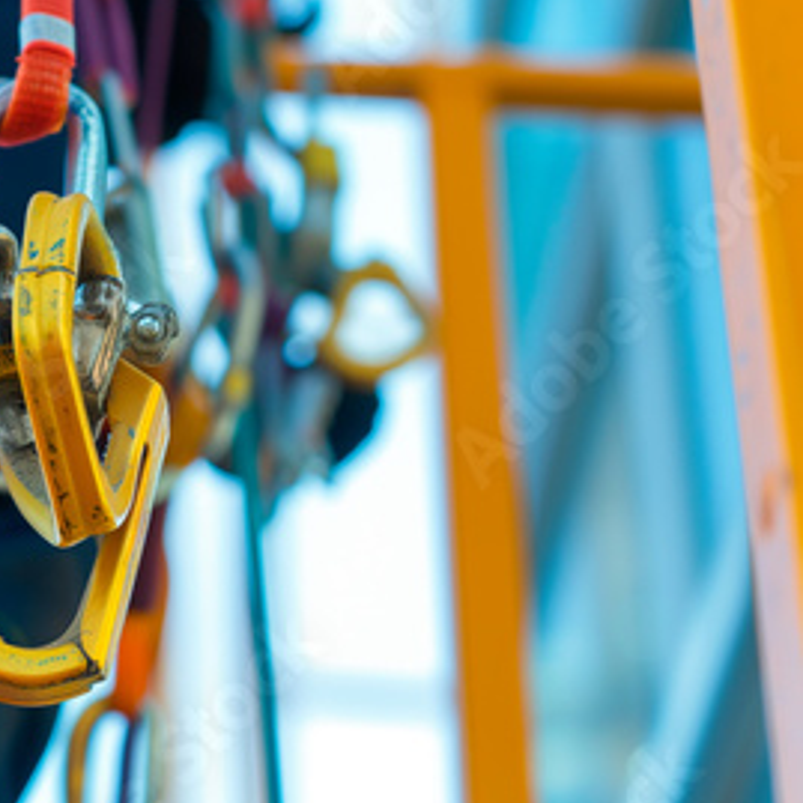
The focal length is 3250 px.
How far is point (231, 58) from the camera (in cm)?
157.9
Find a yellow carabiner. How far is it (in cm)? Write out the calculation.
Pixel: (58, 380)
Edge pixels: (52, 195), (82, 538)
Apparent size = √((82 − 52)² + (538 − 195)²) = 344 px
Real size ≈ 10.1 cm
Depth = focal length × real size ÷ apparent size = 3250 × 10.1 ÷ 344 = 95.4 cm
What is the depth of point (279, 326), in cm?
161.8
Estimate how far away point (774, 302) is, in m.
1.020
